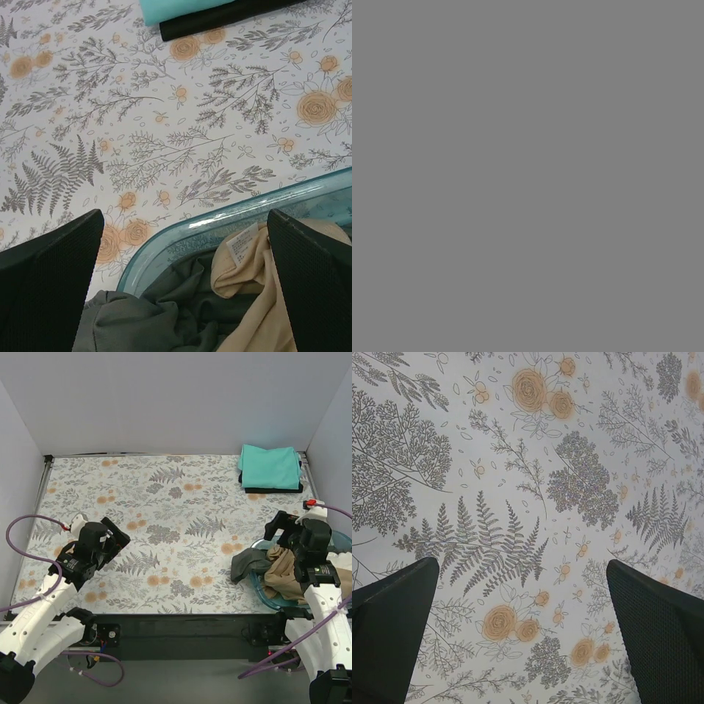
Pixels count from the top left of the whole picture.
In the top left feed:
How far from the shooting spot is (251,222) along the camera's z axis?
0.745 ft

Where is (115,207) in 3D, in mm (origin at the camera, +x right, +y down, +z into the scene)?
(-70, 37, 339)

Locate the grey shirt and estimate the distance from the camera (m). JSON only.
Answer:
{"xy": [165, 315], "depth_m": 0.199}

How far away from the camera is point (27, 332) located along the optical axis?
81mm

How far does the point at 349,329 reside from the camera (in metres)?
0.072

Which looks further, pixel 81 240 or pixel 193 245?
pixel 193 245

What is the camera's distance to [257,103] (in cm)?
32.3

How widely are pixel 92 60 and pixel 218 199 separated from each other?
0.890 ft

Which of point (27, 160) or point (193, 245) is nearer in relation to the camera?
point (193, 245)

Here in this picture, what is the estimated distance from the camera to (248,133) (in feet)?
1.039

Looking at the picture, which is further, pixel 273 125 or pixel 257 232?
pixel 273 125

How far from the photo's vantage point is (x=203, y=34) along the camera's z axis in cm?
37.0

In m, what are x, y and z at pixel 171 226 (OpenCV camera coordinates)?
(-0.004, 0.040, 0.226)

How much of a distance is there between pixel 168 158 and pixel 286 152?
131 mm

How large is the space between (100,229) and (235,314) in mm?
172

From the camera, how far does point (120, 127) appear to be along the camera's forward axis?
0.367 m

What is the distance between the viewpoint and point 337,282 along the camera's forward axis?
78 mm

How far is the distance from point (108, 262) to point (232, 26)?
1.061 ft
